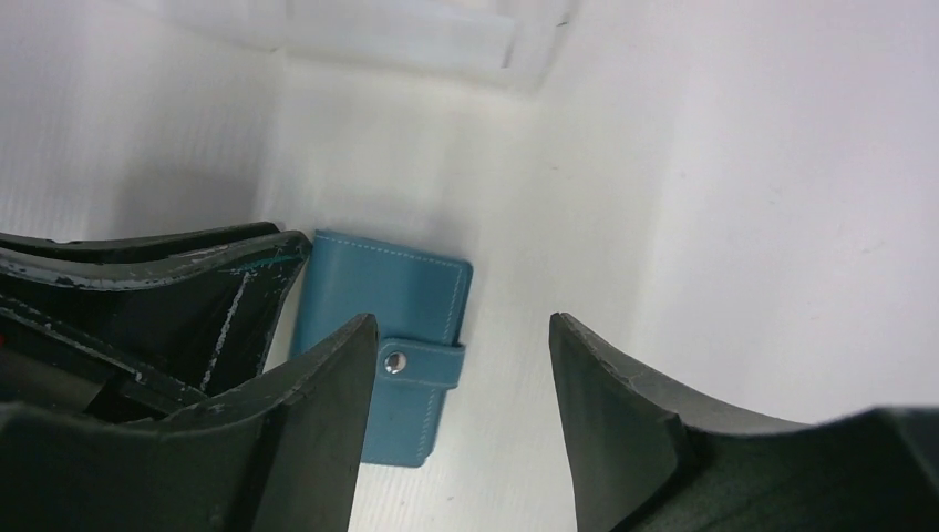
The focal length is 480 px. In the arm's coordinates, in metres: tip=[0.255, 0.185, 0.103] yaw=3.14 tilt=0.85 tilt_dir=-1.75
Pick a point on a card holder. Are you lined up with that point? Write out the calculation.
Card holder: pixel (399, 283)
Spot straight below the gripper: (430, 294)
Offset right in the image ≈ -0.015 m
Offset up in the image ≈ 0.006 m
Image right, in the arm's axes = (cos(yaw), sin(yaw)) = (cos(3.14), sin(3.14)) = (-1.000, 0.002)
Image up, in the arm's axes = (-sin(yaw), cos(yaw)) = (-0.002, -1.000)
Move = offset right × image right + offset up × image up = -0.015 × (-1.000, 0.002) + 0.006 × (-0.002, -1.000) = (0.015, -0.006) m
Goal = tip + move = (0.255, 0.185) + (0.015, -0.006) = (0.270, 0.179) m
Length of the move = √(0.015² + (-0.006)²) = 0.016 m
Lined up (within 0.02 m)? 0.016 < 0.02, so yes
